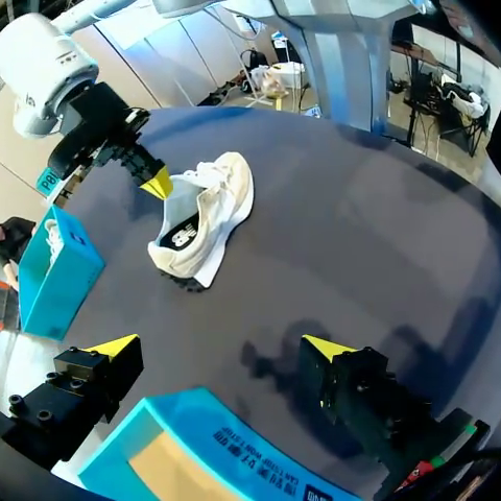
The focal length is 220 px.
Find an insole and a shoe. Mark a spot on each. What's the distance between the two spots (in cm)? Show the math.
Insole: at (180, 237), depth ≈ 35.9 cm
Shoe: at (210, 198), depth ≈ 33.5 cm
Offset in the image plane ≈ 7.7 cm
Depth offset = 35.9 - 33.5 = 2.4 cm
Straight-line distance = √(offset in the image plane² + depth offset²) = √(7.7² + 2.4²) = 8.1 cm
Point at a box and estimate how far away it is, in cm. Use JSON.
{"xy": [52, 292], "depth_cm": 44.0}
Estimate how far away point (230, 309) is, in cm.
35.6
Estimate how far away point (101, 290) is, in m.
0.51
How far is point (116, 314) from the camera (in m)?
0.46
